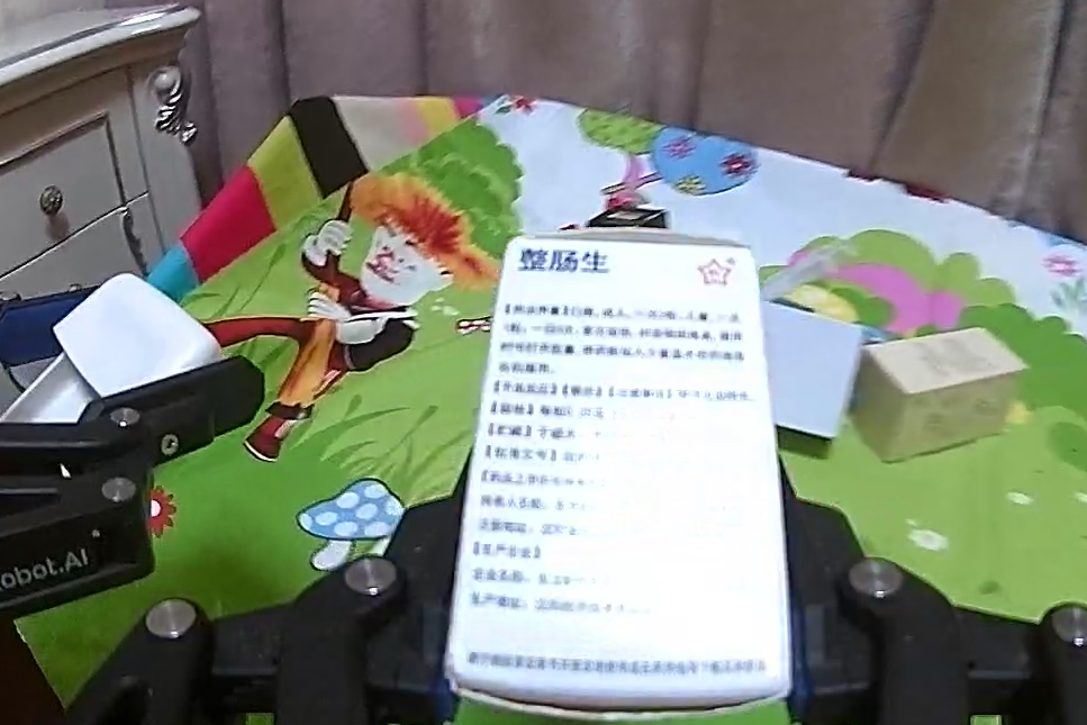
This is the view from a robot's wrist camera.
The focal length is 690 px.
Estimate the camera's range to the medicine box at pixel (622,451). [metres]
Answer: 0.084
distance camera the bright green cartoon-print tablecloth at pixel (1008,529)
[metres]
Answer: 0.315
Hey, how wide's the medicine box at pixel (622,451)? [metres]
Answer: 0.039
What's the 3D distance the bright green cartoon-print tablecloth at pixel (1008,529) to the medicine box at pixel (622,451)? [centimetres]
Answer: 33.5
